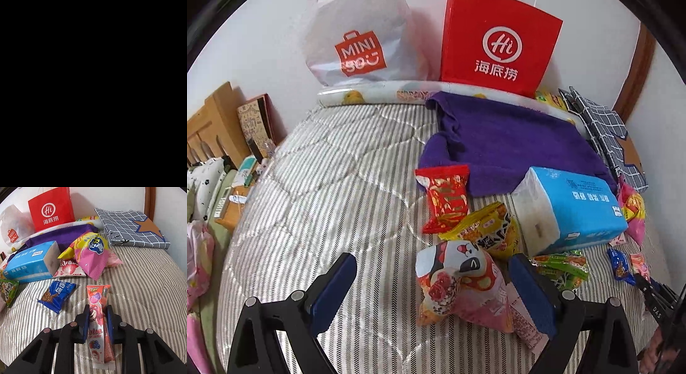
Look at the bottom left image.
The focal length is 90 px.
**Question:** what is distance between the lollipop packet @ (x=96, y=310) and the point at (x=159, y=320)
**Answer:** 10.7 cm

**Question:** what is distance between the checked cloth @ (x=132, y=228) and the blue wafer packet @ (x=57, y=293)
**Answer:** 34.7 cm

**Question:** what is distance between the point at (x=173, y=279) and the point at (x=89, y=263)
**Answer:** 20.6 cm

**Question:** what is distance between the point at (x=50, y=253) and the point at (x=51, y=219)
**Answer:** 35.1 cm

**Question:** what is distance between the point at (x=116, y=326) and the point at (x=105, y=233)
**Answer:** 28.0 cm

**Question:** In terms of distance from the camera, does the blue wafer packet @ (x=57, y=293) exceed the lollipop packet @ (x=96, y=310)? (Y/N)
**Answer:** Y

